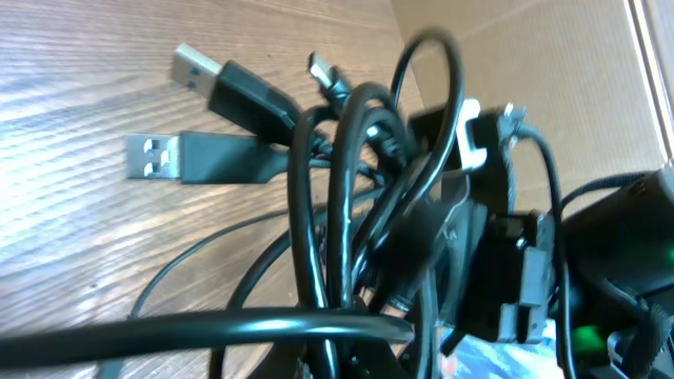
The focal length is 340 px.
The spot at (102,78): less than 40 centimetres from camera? Yes
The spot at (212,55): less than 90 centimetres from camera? Yes
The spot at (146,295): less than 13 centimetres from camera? No
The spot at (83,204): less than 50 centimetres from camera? Yes
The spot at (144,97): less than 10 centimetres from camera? No
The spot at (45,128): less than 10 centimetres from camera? No
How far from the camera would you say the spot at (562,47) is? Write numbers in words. Sixty-eight centimetres
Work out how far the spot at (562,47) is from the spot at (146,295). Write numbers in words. Eighty-one centimetres
